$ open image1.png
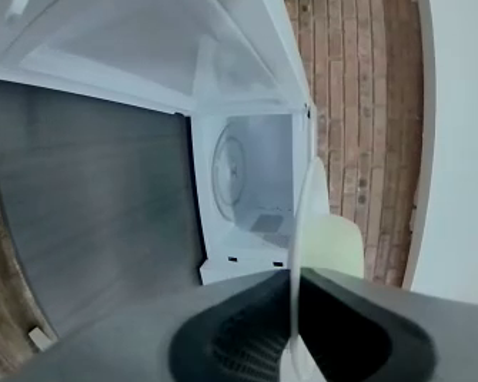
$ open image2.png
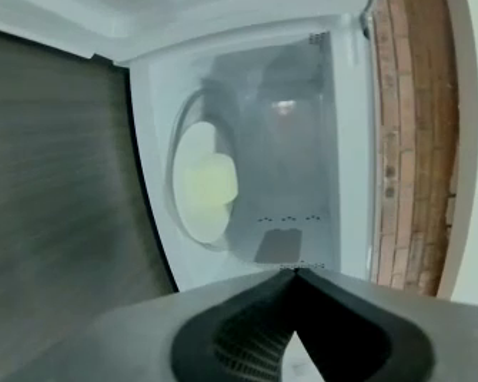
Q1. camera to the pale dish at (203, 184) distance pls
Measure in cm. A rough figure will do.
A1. 26 cm

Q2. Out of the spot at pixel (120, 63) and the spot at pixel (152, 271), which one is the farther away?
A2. the spot at pixel (152, 271)

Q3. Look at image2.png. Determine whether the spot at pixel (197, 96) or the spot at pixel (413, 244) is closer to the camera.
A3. the spot at pixel (197, 96)

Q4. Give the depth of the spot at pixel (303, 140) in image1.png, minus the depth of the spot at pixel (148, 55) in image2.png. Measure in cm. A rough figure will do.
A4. 17 cm

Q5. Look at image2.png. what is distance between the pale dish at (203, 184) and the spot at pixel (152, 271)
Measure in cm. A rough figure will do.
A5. 12 cm

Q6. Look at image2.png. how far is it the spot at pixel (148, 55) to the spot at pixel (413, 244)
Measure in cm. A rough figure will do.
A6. 91 cm

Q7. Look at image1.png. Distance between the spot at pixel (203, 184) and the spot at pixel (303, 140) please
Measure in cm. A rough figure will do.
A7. 22 cm

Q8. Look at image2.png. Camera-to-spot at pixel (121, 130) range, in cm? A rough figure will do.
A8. 23 cm

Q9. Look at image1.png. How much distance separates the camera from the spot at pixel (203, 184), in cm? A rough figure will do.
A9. 45 cm

